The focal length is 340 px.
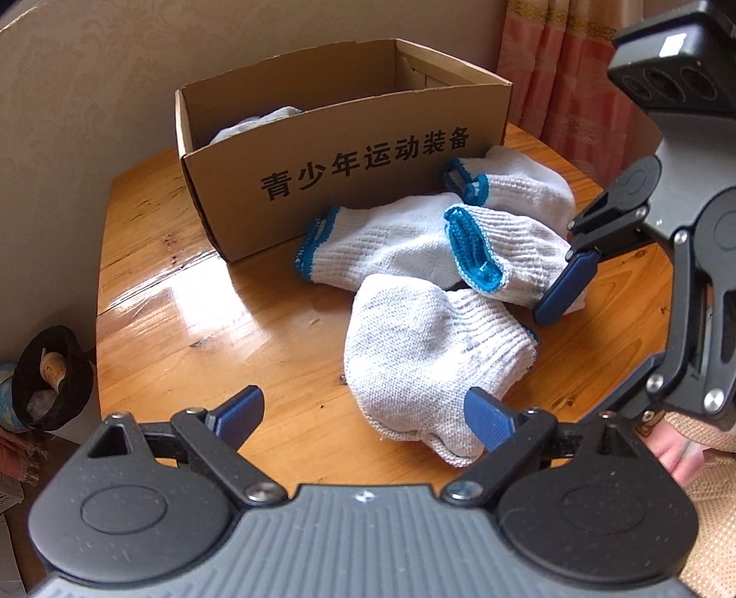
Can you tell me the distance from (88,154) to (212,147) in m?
0.517

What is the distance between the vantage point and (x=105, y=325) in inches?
9.71

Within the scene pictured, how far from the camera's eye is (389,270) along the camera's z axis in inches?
8.43

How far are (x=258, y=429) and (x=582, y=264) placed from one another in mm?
221

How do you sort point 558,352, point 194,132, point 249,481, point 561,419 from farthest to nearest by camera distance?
point 194,132 > point 558,352 > point 561,419 > point 249,481

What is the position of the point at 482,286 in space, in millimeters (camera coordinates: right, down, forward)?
(70, -14, 194)

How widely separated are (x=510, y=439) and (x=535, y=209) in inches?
8.78

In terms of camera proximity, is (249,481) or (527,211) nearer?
(249,481)

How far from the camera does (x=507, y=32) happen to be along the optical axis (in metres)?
0.621

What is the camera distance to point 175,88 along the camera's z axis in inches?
17.98

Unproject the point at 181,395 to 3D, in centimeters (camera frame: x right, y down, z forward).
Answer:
(-12.8, 6.0, 21.2)

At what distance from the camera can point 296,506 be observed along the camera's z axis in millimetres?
52

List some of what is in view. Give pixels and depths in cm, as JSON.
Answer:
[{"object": "glossy wooden table", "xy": [193, 322], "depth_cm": 24.5}, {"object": "open brown cardboard box", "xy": [349, 152], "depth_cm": 24.7}, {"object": "long flat glove", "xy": [381, 248], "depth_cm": 22.5}]

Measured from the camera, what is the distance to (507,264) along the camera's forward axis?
19.0 centimetres

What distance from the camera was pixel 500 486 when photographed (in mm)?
60

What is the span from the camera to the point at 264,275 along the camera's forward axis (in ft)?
0.878

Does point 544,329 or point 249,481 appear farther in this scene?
point 544,329

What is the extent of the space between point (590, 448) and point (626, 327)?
0.736 feet
